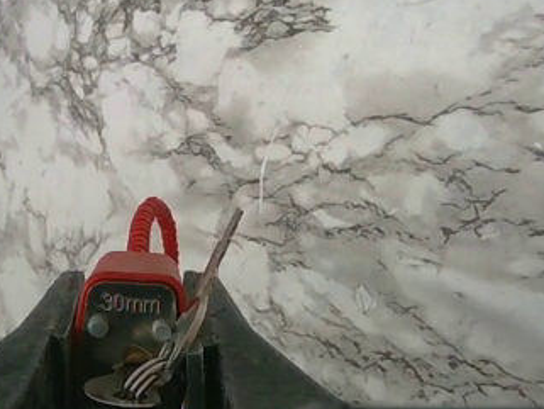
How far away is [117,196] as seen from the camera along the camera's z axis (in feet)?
1.372

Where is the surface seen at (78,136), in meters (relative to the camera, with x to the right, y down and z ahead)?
(-0.140, -0.049, 0.470)

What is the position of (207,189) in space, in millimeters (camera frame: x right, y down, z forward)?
(-34, -8, 347)

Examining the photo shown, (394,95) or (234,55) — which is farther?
(234,55)

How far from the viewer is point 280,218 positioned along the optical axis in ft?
0.996

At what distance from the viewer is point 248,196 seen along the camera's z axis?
0.322 meters

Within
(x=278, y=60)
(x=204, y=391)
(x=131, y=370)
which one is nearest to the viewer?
(x=204, y=391)

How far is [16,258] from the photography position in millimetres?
534

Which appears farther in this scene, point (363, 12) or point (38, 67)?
point (38, 67)

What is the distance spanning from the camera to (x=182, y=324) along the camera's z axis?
0.349ft

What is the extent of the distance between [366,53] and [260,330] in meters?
0.128

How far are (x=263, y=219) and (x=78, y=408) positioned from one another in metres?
0.240

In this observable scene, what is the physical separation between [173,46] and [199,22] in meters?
0.026

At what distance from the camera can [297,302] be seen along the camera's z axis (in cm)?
28.9

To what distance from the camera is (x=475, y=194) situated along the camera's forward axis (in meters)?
0.235

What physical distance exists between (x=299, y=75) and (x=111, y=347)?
0.228m

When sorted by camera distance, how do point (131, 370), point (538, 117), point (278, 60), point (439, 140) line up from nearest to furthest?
1. point (131, 370)
2. point (538, 117)
3. point (439, 140)
4. point (278, 60)

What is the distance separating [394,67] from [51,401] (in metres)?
0.219

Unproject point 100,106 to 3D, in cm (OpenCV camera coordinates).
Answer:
(-11.8, -6.8, 45.0)

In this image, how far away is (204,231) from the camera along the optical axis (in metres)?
0.345

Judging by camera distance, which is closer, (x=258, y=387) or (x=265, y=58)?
(x=258, y=387)

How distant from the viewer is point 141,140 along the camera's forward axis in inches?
15.91

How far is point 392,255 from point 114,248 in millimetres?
211
